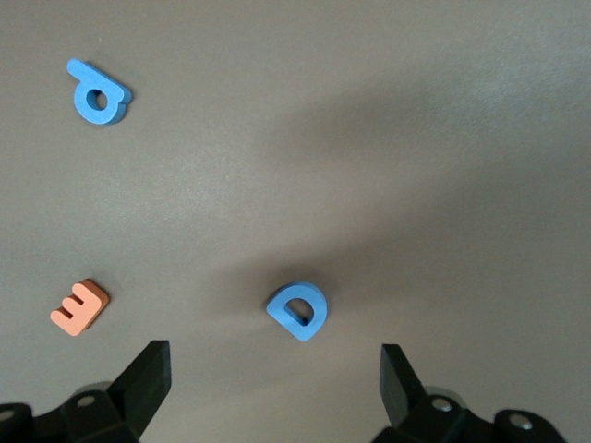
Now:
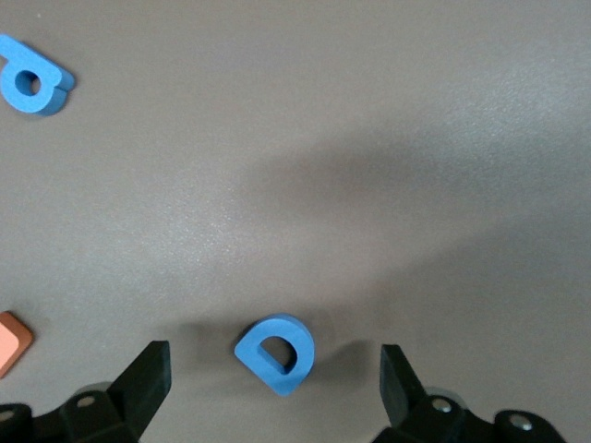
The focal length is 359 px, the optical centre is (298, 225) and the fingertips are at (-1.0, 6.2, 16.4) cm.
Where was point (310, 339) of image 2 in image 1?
[324, 300]
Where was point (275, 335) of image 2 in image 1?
[296, 297]
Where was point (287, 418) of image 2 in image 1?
[306, 357]
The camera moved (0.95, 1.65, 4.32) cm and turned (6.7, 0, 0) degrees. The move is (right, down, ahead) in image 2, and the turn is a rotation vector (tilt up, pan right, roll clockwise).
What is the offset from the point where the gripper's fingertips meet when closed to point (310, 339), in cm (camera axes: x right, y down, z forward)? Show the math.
In image 1: (324, 300)
Lens distortion: small
Corrected for the turn = (324, 300) rotated by (-6.7, 0, 0) degrees = (325, 345)
Shift in x = 325 - 310 = 15 px
Pixels from centre = 325 - 298 = 27 px
Depth = (focal length · move right - pixels from centre · move ahead) / shift = (359 · 0.95 - 27 · 4.32) / 15 = (341.05 - 116.64) / 15 = 224.41 / 15 = 15.0 cm
Right of the camera = (x - centre x) · depth / focal length = (310 - 298) · 15.0 / 359 = 0.5 cm
Down from the camera = (y - centre y) · depth / focal length = (339 - 225) · 15.0 / 359 = 4.8 cm
Offset = (right, down, depth) - fingertips = (0.5, 4.8, 15.0) - (-1.0, 6.2, 16.4) = (1.5, -1.4, -1.4) cm
If I closed now, would that point be between the fingertips? maybe
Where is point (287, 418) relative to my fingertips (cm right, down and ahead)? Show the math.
In image 1: (306, 357)
Lens distortion: small
Corrected for the turn = (306, 357) rotated by (-6.7, 0, 0) degrees = (306, 407)
Shift in x = 306 - 287 = 19 px
Pixels from centre = 306 - 298 = 8 px
Depth = (focal length · move right - pixels from centre · move ahead) / shift = (359 · 0.95 - 8 · 4.32) / 19 = (341.05 - 34.56) / 19 = 306.49 / 19 = 16.1 cm
Right of the camera = (x - centre x) · depth / focal length = (287 - 298) · 16.1 / 359 = -0.5 cm
Down from the camera = (y - centre y) · depth / focal length = (418 - 225) · 16.1 / 359 = 8.7 cm
Offset = (right, down, depth) - fingertips = (-0.5, 8.7, 16.1) - (-1.0, 6.2, 16.4) = (0.5, 2.5, -0.3) cm
If I closed now, would that point be between the fingertips? no
